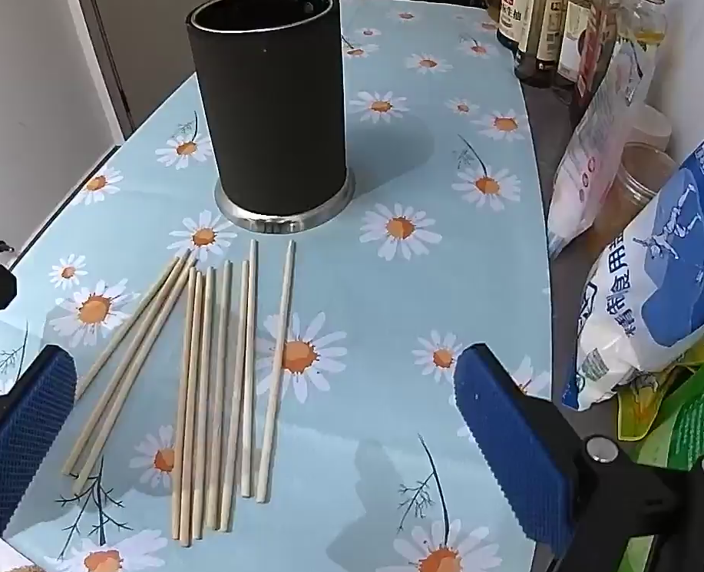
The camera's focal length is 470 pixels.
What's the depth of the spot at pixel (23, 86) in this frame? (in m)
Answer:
1.21 m
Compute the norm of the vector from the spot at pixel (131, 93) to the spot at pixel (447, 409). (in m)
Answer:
1.82 m
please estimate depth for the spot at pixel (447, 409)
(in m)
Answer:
0.27 m
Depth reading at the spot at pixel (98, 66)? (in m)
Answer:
1.50 m
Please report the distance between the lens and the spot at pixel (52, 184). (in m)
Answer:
1.50 m
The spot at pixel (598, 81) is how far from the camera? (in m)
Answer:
0.39 m
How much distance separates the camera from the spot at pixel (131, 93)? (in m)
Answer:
1.60 m
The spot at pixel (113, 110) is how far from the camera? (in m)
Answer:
1.67 m
